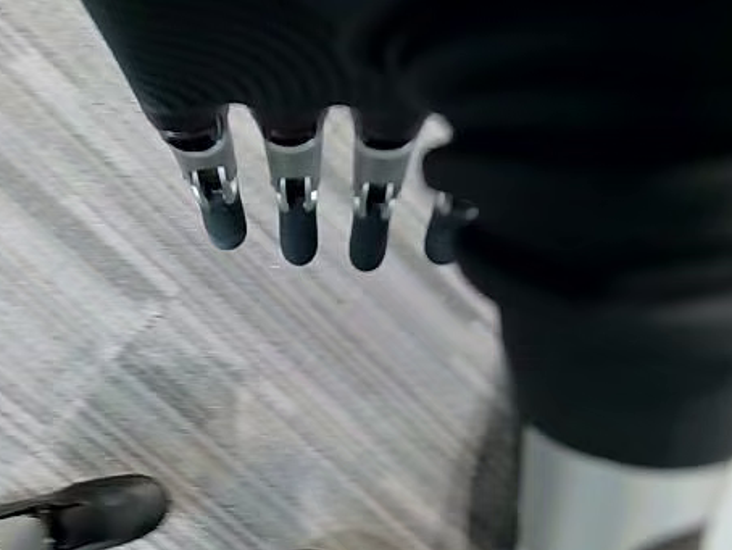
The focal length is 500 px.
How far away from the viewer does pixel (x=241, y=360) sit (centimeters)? 53.5 centimeters
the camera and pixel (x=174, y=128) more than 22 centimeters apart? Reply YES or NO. NO
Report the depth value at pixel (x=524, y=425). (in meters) 0.073 meters
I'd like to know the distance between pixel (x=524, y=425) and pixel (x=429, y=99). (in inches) 1.9 inches
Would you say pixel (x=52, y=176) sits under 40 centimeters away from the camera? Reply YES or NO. NO
